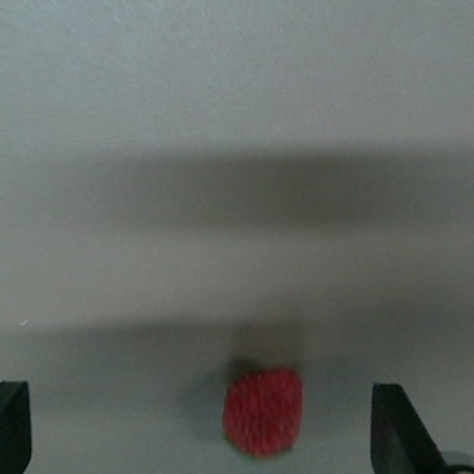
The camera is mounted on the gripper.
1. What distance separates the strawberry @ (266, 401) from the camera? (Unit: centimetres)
around 21.7 cm
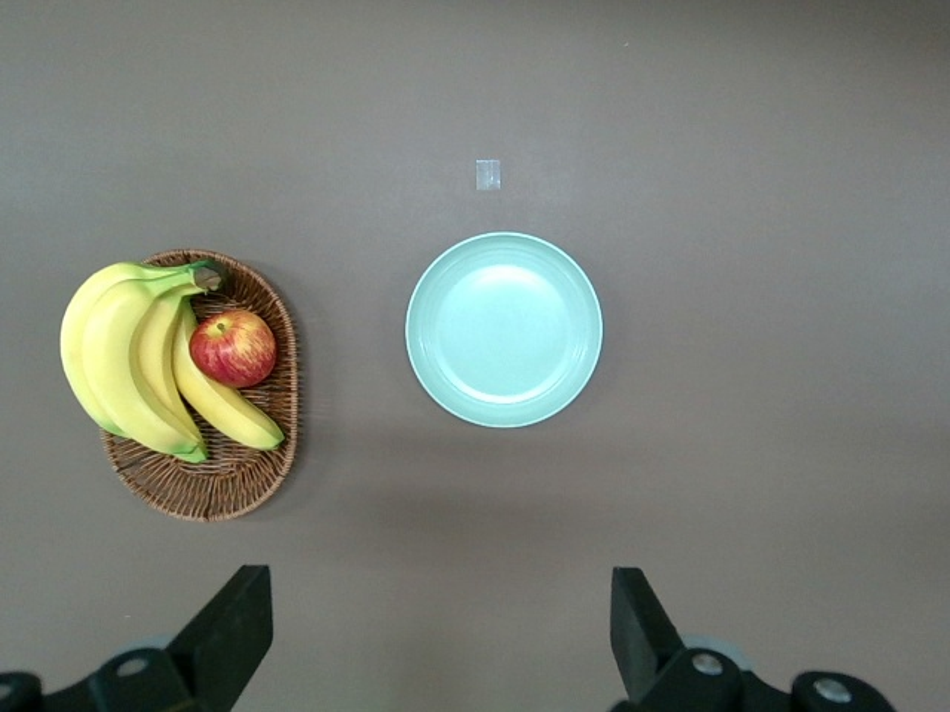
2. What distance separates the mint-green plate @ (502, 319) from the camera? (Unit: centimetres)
around 59.8 cm
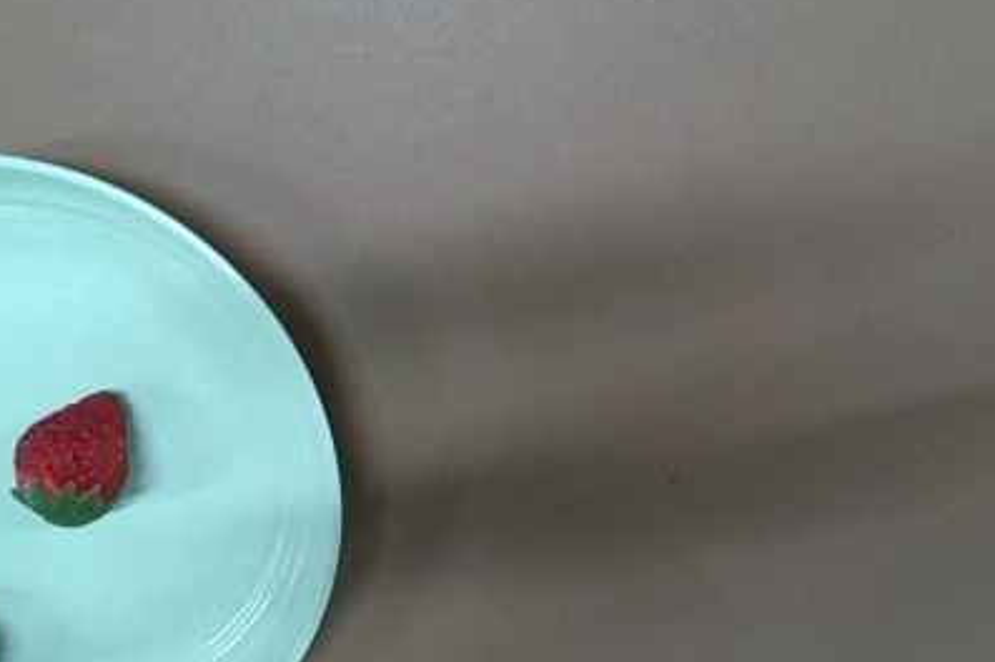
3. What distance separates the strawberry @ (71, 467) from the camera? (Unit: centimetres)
around 27.3 cm
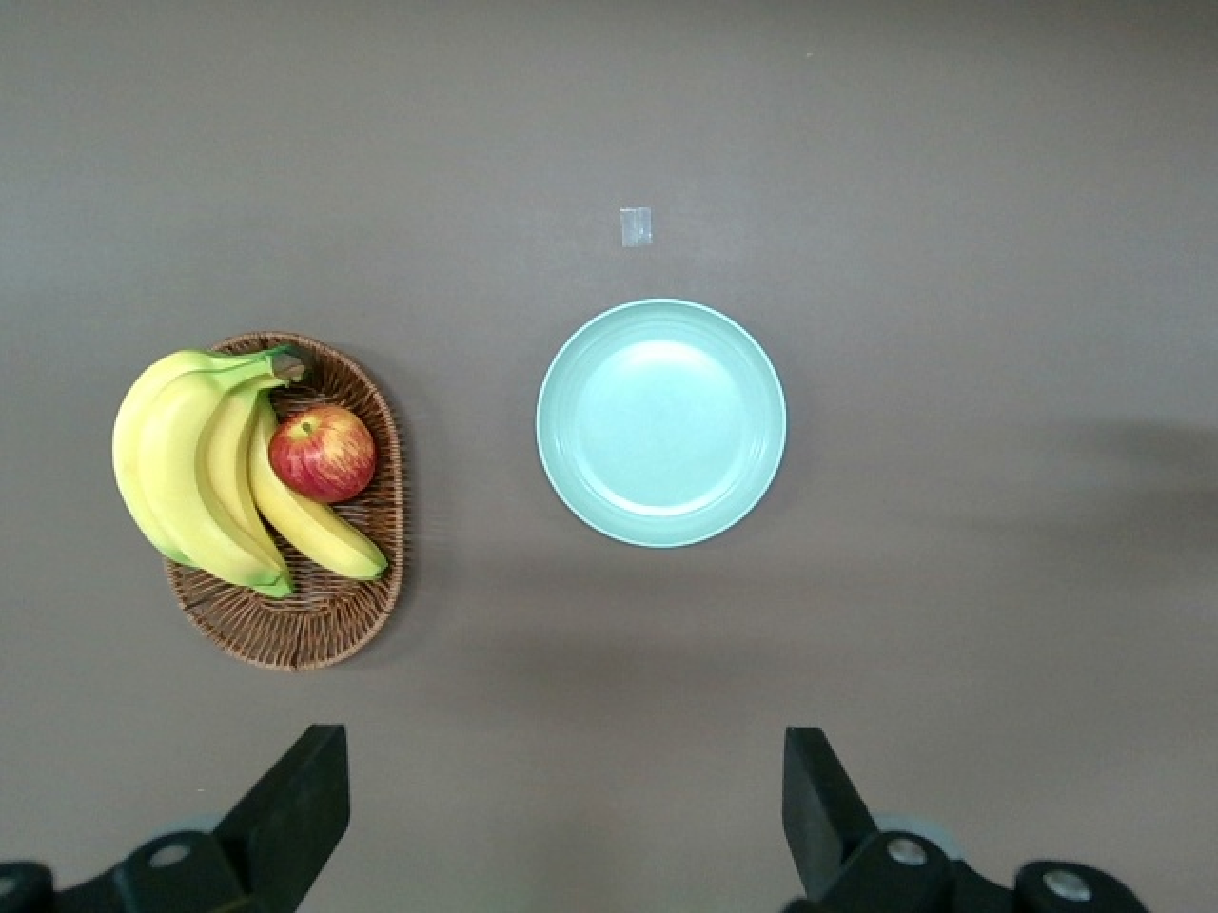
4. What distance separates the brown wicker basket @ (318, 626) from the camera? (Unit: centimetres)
around 63.3 cm
